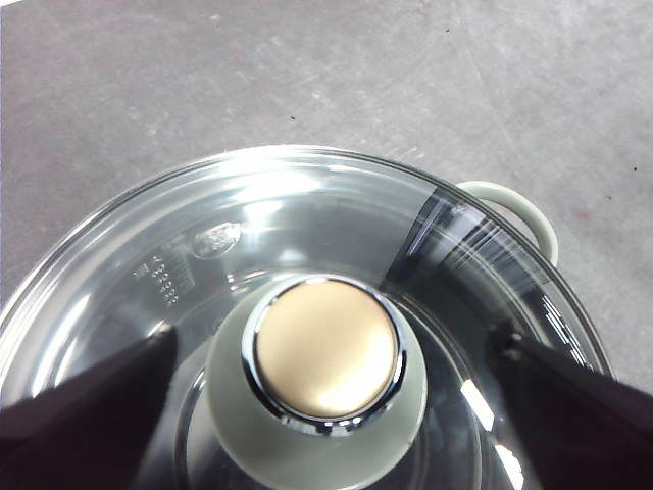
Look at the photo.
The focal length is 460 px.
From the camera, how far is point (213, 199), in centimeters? 22 cm
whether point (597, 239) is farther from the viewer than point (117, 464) yes
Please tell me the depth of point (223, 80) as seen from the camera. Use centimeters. 45 cm
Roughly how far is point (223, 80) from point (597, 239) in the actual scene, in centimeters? 37 cm
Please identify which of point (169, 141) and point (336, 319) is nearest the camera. point (336, 319)
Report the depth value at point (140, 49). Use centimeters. 46 cm
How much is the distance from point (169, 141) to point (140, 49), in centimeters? 13 cm
